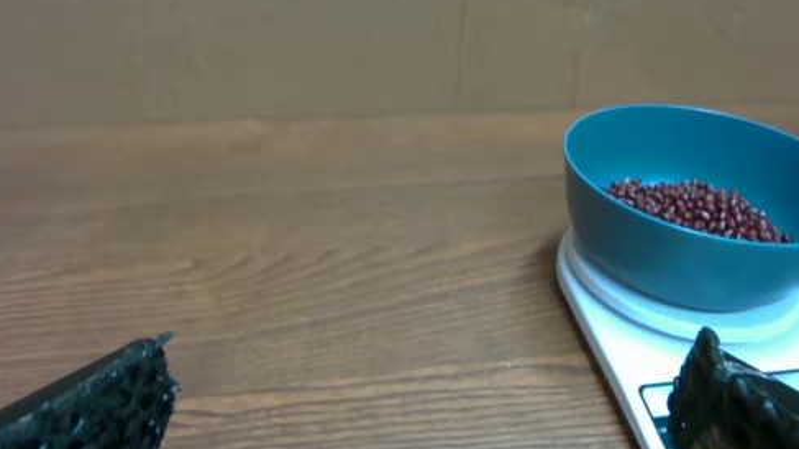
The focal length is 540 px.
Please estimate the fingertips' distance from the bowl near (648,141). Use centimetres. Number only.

34.3

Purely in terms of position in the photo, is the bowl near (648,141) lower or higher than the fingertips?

higher

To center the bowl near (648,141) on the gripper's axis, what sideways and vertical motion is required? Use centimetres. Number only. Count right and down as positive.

15.9, 7.4

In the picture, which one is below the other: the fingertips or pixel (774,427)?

pixel (774,427)

